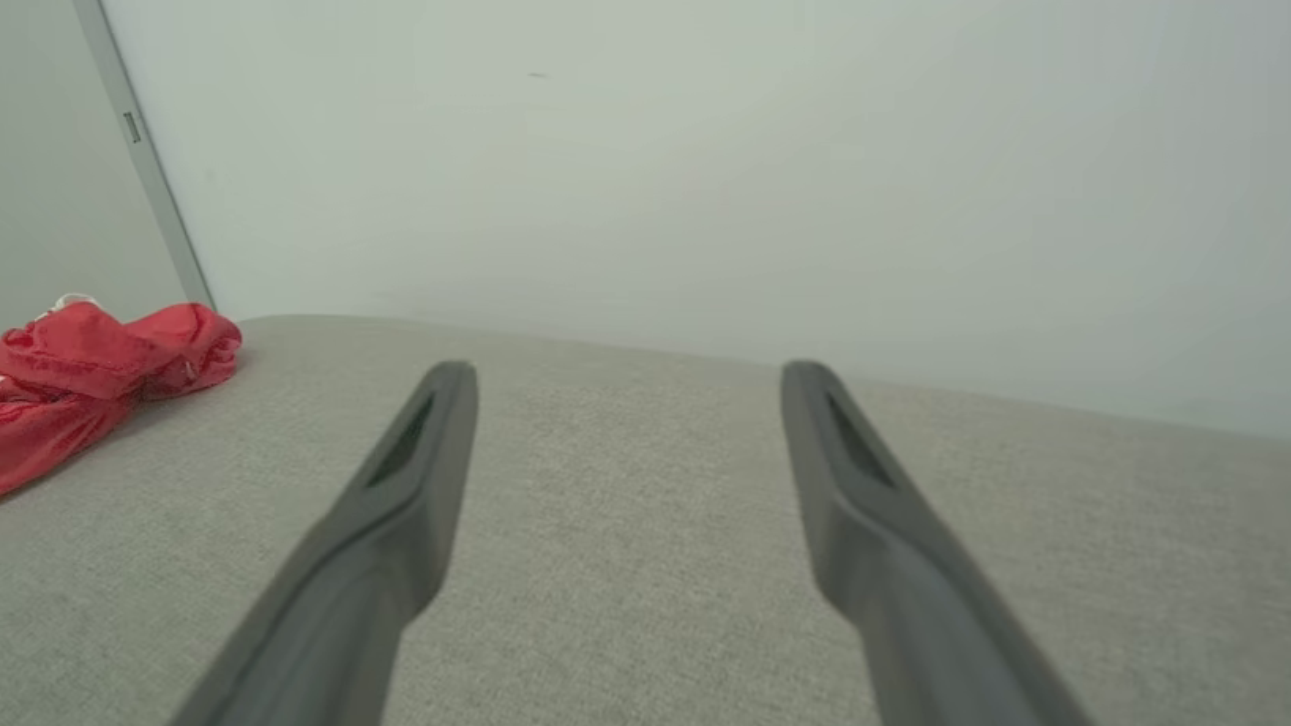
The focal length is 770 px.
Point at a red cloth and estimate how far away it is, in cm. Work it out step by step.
Pixel: (41, 385)
Endpoints: (25, 326), (89, 446)
Apparent span = sqrt((89 - 25)^2 + (446 - 326)^2) = 136 px
Real span ≈ 8.0 cm
Distance from the camera = focal length * real span / apparent span = 770 * 8.0 / 136 = 45.3 cm
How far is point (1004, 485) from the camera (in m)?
0.329
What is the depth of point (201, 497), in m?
0.394
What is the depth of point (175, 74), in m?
0.907
